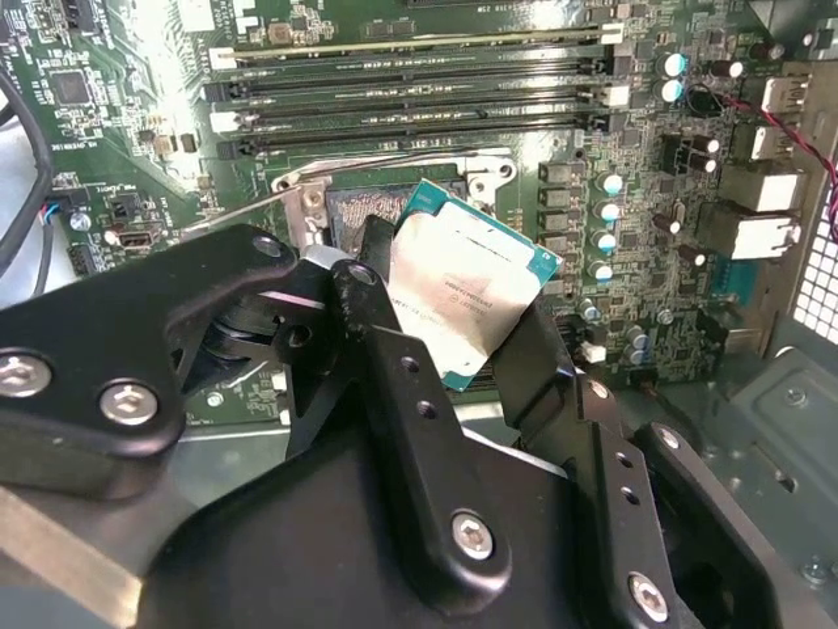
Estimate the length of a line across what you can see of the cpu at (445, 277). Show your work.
Real size ≈ 4.3 cm
Edges: (393, 238), (512, 328)
Size in the image = √((512 - 393)² + (328 - 238)²) = 149 px
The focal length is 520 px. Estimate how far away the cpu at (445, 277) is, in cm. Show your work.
Depth = focal length × real size / size in the image = 520 × 4.3 / 149 = 15.0 cm
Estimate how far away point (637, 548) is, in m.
0.077
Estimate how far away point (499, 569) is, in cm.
6.4
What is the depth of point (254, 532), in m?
0.062
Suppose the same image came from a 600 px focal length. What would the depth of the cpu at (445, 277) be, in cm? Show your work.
Depth = focal length × real size / size in the image = 600 × 4.3 / 149 = 17.3 cm
